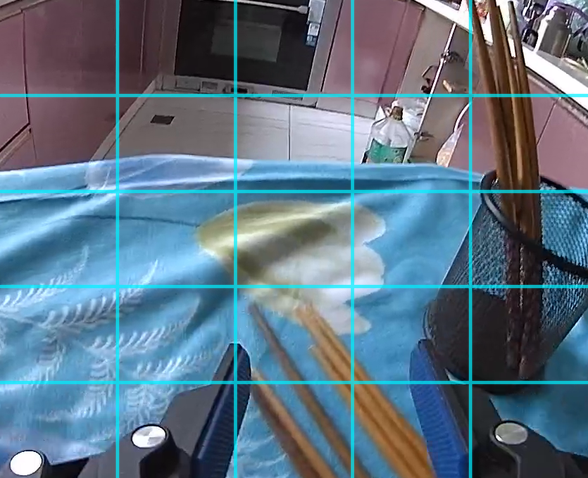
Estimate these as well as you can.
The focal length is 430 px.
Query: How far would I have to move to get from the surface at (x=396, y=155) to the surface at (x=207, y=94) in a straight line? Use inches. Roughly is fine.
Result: 46
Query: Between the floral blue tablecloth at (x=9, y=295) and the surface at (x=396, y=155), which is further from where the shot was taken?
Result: surface at (x=396, y=155)
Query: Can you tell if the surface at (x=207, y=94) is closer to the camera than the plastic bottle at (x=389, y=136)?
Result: No.
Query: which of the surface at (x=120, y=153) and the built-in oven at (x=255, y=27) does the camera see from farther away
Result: built-in oven at (x=255, y=27)
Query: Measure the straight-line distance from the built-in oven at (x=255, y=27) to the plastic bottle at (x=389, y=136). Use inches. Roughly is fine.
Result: 39
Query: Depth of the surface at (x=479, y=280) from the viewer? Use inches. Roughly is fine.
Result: 8
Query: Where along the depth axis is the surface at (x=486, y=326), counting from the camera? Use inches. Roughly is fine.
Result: 8
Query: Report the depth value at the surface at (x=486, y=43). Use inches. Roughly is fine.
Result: 7
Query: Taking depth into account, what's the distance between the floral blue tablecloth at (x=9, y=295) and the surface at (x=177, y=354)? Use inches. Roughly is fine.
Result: 4
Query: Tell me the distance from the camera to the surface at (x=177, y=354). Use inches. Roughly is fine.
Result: 8
